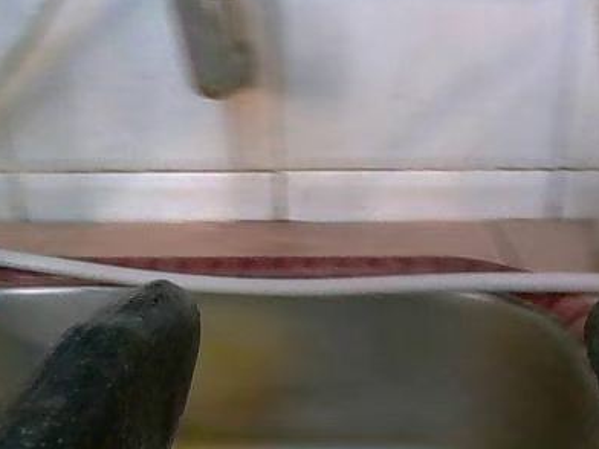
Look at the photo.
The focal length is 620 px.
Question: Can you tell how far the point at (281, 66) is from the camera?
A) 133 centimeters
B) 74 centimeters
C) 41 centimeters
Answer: C

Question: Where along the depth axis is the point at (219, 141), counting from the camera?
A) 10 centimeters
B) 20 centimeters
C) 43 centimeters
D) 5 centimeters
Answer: C

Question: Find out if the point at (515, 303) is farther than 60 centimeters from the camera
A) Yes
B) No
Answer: B

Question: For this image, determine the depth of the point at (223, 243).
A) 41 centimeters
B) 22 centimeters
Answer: A

